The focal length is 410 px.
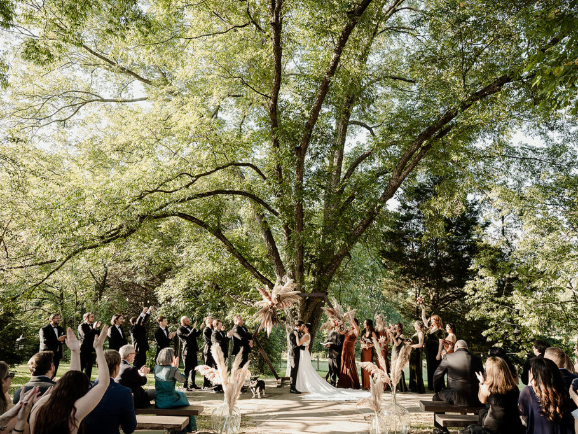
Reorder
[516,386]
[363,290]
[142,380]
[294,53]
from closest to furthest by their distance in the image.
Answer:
[516,386] → [142,380] → [294,53] → [363,290]

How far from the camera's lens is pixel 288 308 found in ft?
46.6

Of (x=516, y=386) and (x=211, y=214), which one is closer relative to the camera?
(x=516, y=386)

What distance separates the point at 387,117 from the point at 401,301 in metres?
11.7

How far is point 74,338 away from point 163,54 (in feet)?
47.3

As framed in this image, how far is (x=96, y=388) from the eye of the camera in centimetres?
329

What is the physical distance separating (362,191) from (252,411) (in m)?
7.74

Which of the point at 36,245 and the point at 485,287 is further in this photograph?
the point at 485,287

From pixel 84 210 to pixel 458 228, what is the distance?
58.0 feet

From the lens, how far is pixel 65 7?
9.52 meters

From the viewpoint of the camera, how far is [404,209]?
22.4 metres

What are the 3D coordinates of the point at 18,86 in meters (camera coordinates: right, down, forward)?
(-10.12, -4.87, 15.61)

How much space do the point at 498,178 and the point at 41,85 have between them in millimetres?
20661

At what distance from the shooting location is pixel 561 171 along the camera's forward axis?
19386mm

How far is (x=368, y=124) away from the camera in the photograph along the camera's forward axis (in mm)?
19288

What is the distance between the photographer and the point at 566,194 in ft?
49.2

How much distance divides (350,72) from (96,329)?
10759 millimetres

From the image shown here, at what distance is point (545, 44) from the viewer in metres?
7.16

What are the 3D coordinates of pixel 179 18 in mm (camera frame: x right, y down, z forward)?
(-3876, -7065, 14633)

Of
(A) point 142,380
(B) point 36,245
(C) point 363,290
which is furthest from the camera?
(C) point 363,290

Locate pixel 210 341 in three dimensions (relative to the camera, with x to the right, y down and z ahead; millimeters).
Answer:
(-2429, 3845, 12700)

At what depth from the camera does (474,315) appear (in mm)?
15576

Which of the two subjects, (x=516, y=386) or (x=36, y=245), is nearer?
(x=516, y=386)
